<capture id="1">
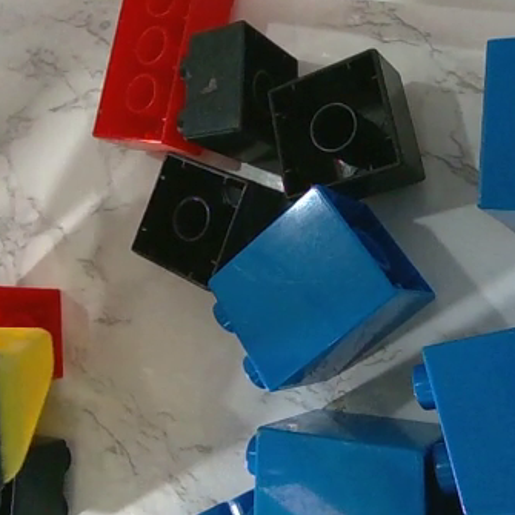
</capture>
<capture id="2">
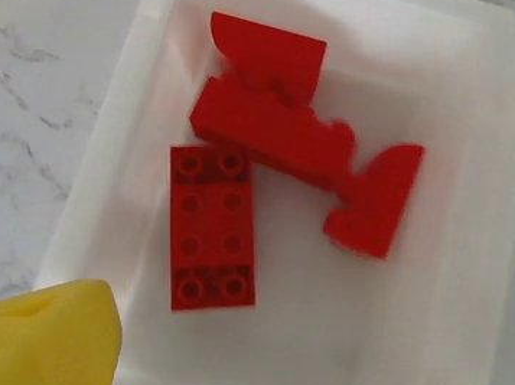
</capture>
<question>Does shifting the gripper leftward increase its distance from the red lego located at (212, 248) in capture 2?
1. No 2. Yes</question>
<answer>1.</answer>
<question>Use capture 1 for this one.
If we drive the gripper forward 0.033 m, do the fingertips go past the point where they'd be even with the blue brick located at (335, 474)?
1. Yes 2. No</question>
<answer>1.</answer>
